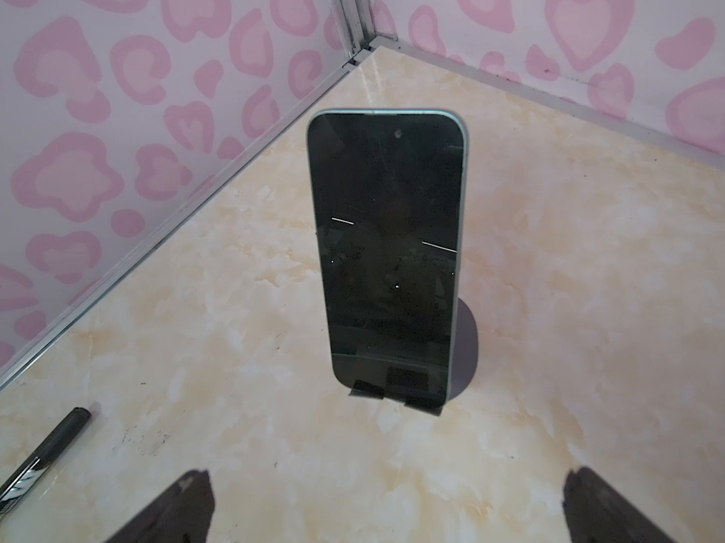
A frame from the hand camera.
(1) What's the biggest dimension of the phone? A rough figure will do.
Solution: 15 centimeters
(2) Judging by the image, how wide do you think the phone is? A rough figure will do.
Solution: 7 centimeters
